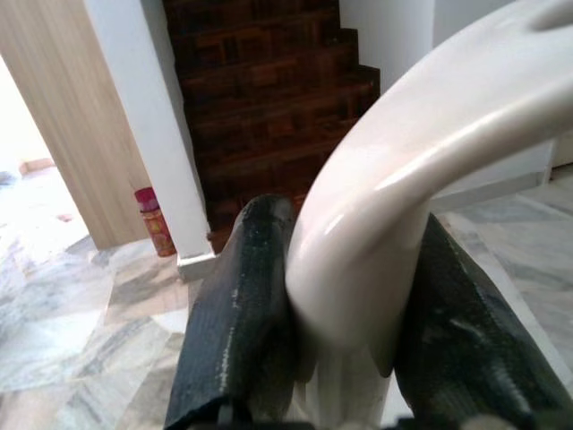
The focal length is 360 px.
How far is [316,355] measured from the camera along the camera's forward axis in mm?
64

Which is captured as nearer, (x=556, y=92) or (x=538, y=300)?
(x=556, y=92)

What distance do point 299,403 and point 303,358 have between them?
1.8cm

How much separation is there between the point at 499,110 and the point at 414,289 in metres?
0.032

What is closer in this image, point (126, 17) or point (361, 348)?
point (361, 348)

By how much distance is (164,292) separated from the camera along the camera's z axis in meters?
1.284

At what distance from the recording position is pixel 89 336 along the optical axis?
1.151 meters

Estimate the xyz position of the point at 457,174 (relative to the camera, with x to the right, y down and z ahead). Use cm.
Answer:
(2.8, -0.6, 5.9)

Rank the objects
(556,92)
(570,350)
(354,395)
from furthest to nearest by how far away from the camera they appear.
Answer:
(570,350) > (354,395) > (556,92)

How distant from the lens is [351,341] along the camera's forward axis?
6.0cm

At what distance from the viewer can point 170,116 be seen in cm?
104.0

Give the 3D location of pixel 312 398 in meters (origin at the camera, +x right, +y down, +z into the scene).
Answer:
(0.006, 0.039, 0.074)

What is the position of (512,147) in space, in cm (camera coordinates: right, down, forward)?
(3.5, -0.9, 5.5)

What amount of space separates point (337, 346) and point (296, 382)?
1.5 centimetres

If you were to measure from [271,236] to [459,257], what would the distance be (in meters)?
0.035

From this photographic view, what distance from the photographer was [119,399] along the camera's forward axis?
93.2 centimetres

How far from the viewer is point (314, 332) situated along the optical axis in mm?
60

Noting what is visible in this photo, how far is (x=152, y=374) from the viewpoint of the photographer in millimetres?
983

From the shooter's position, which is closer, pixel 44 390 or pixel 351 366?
pixel 351 366

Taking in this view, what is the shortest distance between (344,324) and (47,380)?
50.02 inches

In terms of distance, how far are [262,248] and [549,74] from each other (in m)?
0.051

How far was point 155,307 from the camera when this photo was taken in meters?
1.218

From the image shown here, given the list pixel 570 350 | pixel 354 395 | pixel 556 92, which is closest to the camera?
pixel 556 92
